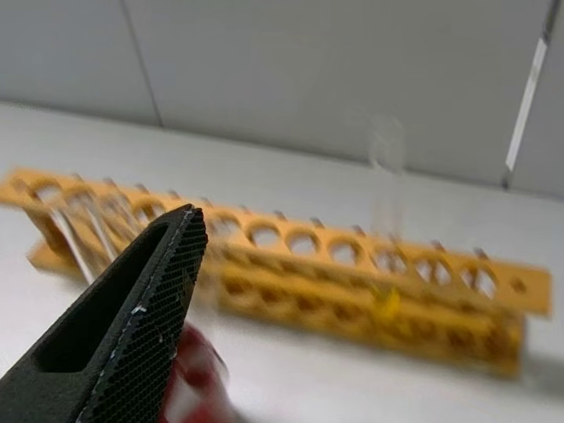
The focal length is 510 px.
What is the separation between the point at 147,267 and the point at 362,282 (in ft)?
1.05

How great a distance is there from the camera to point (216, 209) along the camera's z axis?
380 millimetres

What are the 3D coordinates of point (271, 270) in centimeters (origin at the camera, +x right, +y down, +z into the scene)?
(-0.8, 4.9, 42.9)

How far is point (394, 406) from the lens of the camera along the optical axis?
13.58 inches

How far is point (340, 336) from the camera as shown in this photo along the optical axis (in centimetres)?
39.0

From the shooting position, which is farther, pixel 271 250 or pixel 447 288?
pixel 271 250

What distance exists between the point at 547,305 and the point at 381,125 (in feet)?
0.89

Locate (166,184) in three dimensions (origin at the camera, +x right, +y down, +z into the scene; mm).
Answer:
(-117, -28, 555)

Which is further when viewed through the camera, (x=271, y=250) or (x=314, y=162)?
(x=314, y=162)

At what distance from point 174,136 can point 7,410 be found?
0.56 metres

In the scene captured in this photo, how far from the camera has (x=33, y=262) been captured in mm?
471

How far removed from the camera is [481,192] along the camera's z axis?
0.50m

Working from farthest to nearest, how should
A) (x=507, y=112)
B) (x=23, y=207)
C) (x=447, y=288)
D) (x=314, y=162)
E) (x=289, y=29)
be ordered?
1. (x=314, y=162)
2. (x=289, y=29)
3. (x=507, y=112)
4. (x=23, y=207)
5. (x=447, y=288)

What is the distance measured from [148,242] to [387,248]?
24.6 cm

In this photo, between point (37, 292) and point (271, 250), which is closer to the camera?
point (271, 250)

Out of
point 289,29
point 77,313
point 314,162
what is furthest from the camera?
point 314,162

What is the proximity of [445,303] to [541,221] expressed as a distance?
0.511 ft

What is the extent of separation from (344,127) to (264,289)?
20.6cm

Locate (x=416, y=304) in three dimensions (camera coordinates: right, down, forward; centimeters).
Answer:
(10.5, 7.3, 38.8)

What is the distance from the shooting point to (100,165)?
589 mm

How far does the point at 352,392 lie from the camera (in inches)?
14.05

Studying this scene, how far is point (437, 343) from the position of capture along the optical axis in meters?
0.36

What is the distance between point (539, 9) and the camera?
380 millimetres
